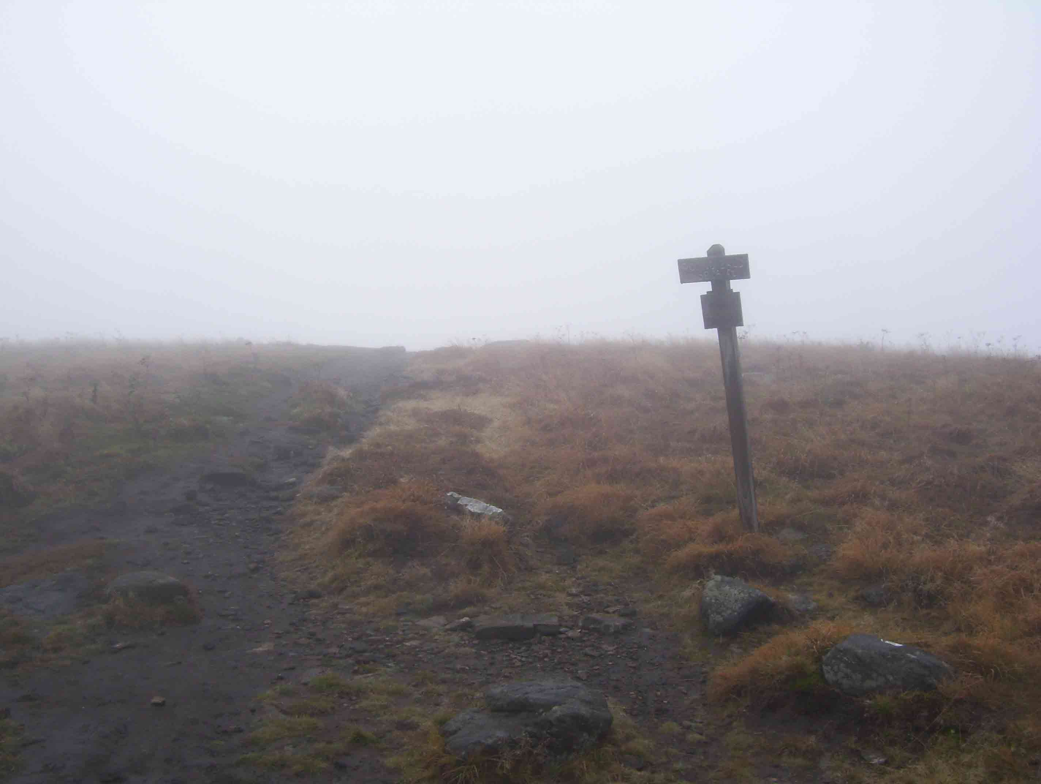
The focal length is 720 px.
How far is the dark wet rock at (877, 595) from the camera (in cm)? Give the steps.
Opposite edges: (857, 595), (892, 595)
Physical span ≈ 34.3 cm
Span in pixels = 892 − 857 = 35 px
Depth = focal length × physical span ÷ span in pixels = 720 × 34.3 ÷ 35 = 705.6 cm
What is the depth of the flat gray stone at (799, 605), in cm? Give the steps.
Opposite edges: (784, 599), (817, 610)
Physical span ≈ 33.2 cm
Span in pixels = √((817 − 784)² + (610 − 599)²) = 35 px
Depth = focal length × physical span ÷ span in pixels = 720 × 33.2 ÷ 35 = 683.0 cm
